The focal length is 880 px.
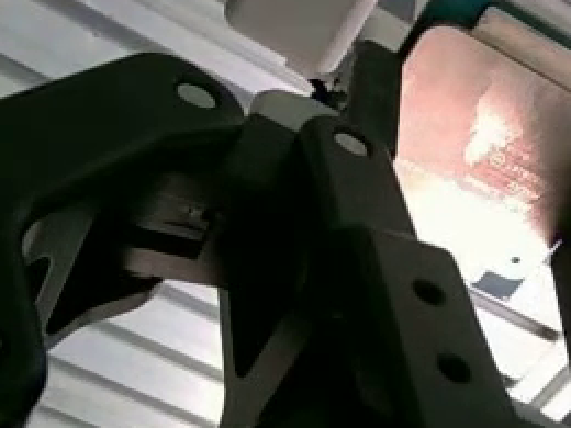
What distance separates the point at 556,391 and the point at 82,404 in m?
0.26

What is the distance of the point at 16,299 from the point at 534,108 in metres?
0.09

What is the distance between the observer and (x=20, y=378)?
68mm

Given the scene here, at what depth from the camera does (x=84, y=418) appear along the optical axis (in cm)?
51.9

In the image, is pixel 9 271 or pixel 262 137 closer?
pixel 9 271

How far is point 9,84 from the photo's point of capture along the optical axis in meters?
0.40

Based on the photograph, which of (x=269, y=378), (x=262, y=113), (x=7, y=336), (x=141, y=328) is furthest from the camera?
(x=141, y=328)

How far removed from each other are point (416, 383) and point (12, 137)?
0.05m

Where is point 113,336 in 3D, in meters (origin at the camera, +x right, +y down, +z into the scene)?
(-0.088, 0.064, 0.477)

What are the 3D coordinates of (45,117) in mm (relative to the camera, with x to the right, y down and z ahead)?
(-24, -10, 94)

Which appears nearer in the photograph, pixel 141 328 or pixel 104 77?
pixel 104 77

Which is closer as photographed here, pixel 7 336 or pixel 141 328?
pixel 7 336

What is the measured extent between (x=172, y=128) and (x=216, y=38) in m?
0.28

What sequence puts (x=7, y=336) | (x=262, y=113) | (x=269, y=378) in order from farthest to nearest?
(x=262, y=113) → (x=269, y=378) → (x=7, y=336)

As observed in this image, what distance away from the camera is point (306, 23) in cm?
20.2

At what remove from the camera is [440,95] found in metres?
0.14

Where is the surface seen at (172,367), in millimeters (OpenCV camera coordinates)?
(-59, 82, 484)

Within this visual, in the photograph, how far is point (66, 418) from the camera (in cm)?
52.2

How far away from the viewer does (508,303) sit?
42.4cm

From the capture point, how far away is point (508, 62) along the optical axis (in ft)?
0.45

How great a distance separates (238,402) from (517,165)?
6.9cm

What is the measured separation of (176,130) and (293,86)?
0.28 metres

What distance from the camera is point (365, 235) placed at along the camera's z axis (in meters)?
0.09
